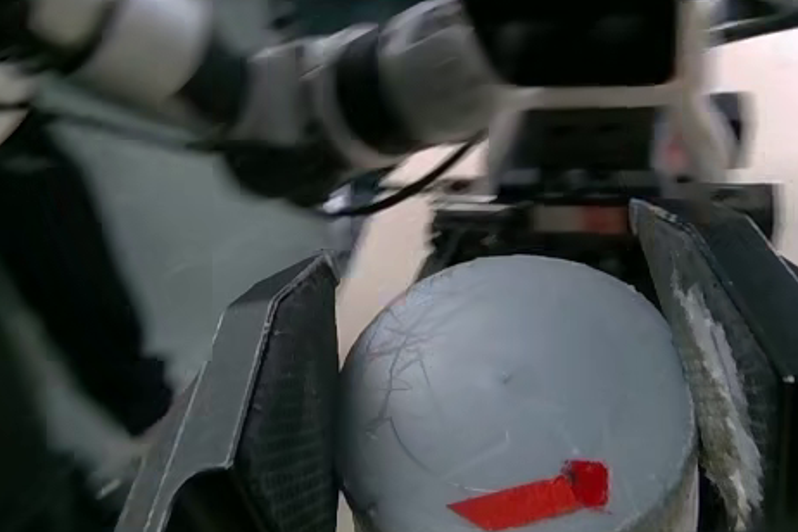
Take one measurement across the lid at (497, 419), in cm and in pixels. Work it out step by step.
True size: about 4.2 cm
Edge pixels: (340, 442), (690, 392)
Size in pixels = sqrt((690 - 340)^2 + (442 - 392)^2) = 354 px
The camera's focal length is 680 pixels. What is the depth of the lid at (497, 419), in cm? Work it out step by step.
Distance = focal length * true size / size in pixels = 680 * 4.2 / 354 = 8.1 cm
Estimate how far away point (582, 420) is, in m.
0.08
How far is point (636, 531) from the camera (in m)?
0.07
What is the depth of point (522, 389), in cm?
8.4
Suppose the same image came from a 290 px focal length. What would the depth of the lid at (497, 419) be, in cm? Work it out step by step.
Distance = focal length * true size / size in pixels = 290 * 4.2 / 354 = 3.4 cm
